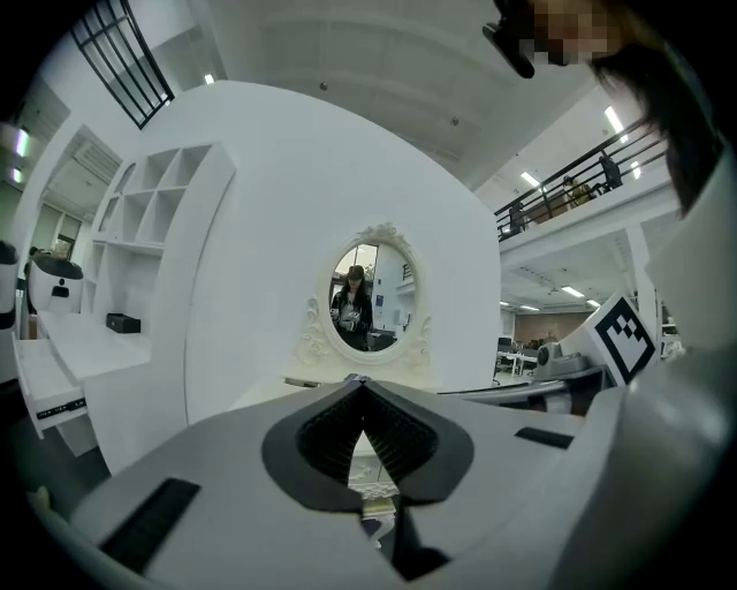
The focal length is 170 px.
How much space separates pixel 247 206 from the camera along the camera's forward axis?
2.661ft

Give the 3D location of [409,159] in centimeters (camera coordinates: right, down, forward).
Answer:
(30.5, -97.9, 104.9)

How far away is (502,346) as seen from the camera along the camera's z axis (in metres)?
5.314

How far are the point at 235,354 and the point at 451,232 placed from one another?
142.4 centimetres

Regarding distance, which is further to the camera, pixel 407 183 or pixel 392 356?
pixel 407 183

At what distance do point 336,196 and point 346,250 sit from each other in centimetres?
36.8

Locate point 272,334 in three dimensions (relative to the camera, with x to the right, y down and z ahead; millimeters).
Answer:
(-459, 193, 772)

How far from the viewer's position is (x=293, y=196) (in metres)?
0.865

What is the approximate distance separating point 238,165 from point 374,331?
134.9 cm

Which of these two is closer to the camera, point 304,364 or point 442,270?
point 304,364

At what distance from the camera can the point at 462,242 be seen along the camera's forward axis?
1.026 m

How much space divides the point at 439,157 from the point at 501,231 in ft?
7.908

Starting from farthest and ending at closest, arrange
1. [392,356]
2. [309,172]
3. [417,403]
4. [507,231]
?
1. [507,231]
2. [309,172]
3. [392,356]
4. [417,403]

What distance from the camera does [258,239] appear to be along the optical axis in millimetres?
808

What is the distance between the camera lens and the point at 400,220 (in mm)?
953

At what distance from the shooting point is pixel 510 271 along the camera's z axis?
11.027ft

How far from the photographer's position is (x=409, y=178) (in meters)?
1.018

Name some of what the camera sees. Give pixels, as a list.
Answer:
- mirror [366, 305]
